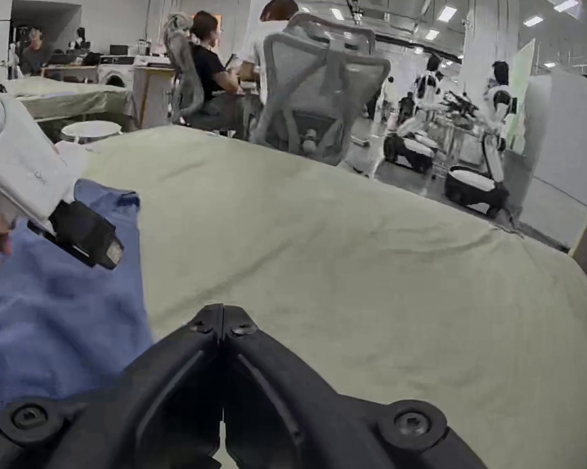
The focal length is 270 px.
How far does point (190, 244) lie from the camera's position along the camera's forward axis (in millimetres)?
441

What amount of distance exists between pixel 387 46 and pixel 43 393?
805.6 cm

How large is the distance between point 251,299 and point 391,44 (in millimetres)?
7867

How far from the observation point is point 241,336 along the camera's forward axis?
0.094 m

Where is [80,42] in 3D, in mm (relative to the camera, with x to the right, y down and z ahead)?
(-3901, -3596, 3168)

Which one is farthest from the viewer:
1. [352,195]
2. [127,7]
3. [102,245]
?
[127,7]

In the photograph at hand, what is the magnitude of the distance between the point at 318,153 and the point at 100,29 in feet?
22.334

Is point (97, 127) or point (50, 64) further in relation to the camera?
point (50, 64)

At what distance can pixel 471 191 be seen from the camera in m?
2.414

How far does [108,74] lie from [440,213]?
2.872 m

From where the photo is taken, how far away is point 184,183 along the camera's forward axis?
63.0cm

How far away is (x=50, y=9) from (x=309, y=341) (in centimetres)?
759.8

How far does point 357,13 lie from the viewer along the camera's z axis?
5764 mm

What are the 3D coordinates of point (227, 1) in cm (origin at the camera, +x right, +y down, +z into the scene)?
(-131.5, -562.5, 487.5)

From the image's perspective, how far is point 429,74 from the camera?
9.284ft

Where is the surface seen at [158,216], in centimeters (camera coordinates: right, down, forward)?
(-25.8, -3.0, 48.3)

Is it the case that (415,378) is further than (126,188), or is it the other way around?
(126,188)

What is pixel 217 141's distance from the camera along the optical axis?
1.005 metres

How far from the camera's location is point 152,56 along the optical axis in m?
1.925

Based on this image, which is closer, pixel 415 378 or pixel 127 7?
pixel 415 378

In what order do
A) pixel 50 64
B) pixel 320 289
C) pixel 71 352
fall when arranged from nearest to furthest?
pixel 71 352 → pixel 320 289 → pixel 50 64

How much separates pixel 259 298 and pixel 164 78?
99.56 inches

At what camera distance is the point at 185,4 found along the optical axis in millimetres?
4910
